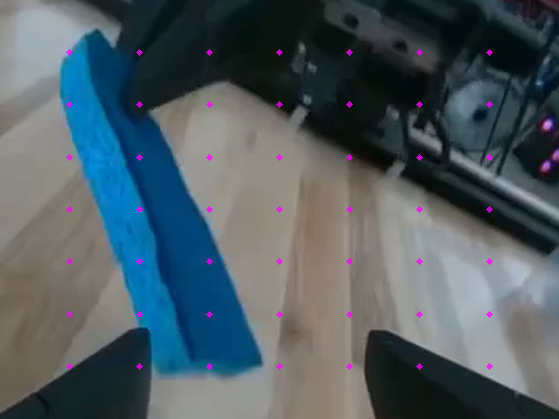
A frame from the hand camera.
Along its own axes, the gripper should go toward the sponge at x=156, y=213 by 2.8 cm to the left and 1.4 cm up.
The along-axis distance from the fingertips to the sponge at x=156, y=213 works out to 6.0 cm.
